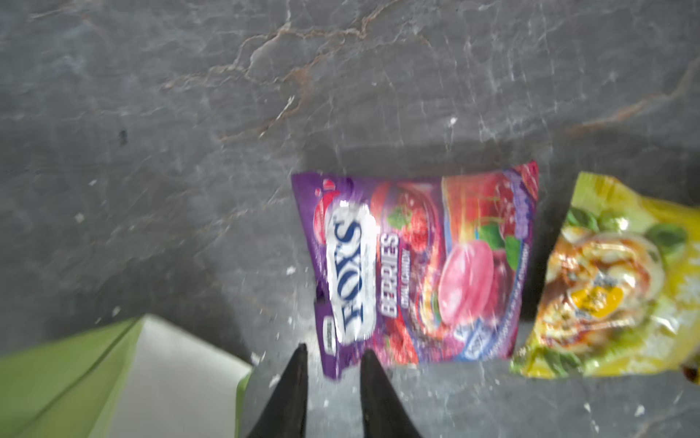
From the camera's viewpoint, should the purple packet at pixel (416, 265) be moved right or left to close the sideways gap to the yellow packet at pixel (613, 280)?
right
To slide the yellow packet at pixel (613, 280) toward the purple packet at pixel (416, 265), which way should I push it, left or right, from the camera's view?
left
